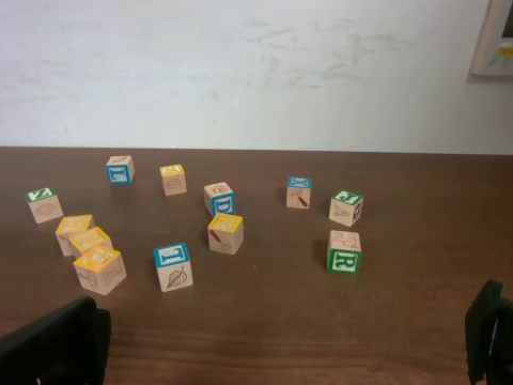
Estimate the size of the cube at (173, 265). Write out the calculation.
Physical size ≈ 4.0 cm
Endpoints: (169, 246), (178, 288)
Size in the image = √((178 - 169)² + (288 - 246)²) = 43 px
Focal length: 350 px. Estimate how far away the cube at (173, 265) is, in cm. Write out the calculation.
Depth = focal length · physical size / size in the image = 350 · 4.0 / 43 = 32.6 cm
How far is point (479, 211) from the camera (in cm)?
46.3
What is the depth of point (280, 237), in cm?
40.4
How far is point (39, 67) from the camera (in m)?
0.557
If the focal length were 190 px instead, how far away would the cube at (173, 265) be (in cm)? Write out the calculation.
Depth = focal length · physical size / size in the image = 190 · 4.0 / 43 = 17.7 cm
